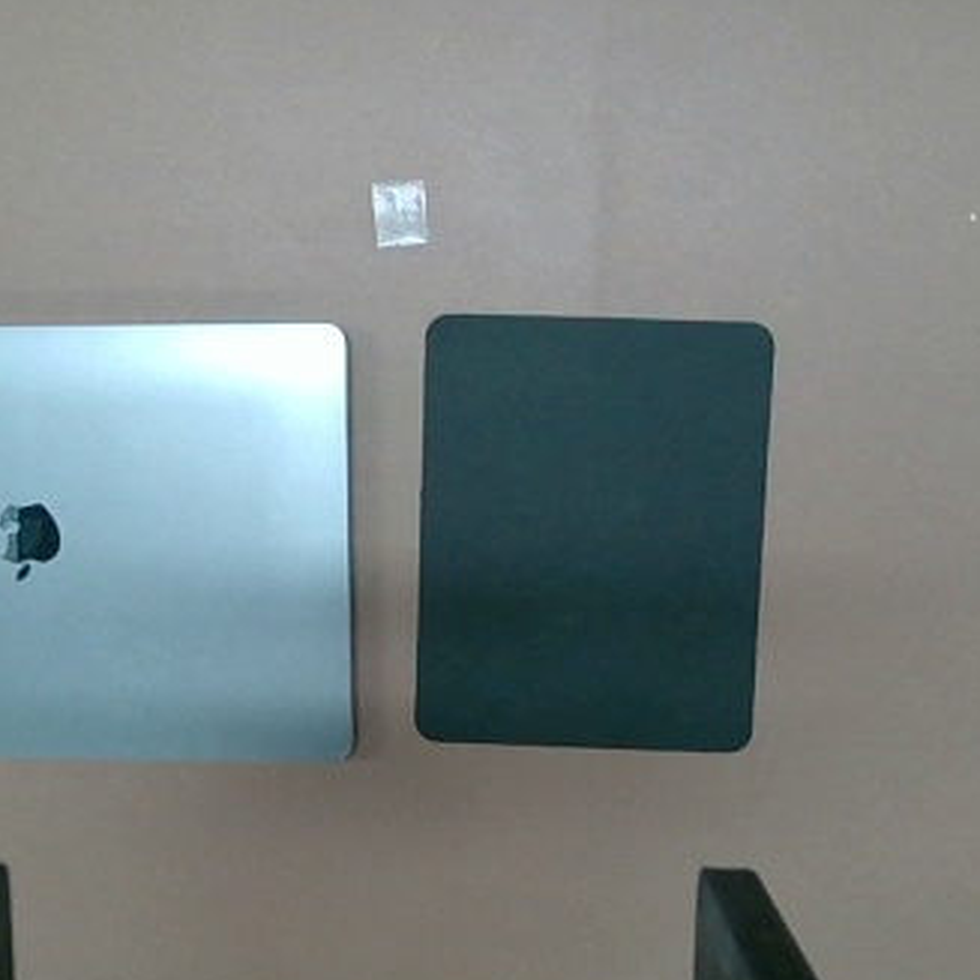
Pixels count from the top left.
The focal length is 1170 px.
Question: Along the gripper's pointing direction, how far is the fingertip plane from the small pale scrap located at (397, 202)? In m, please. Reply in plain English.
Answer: Looks like 0.40m.

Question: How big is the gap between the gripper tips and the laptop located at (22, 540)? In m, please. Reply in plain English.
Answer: approx 0.44m

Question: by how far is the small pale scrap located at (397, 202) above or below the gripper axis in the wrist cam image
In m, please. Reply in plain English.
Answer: About 0.15m up.

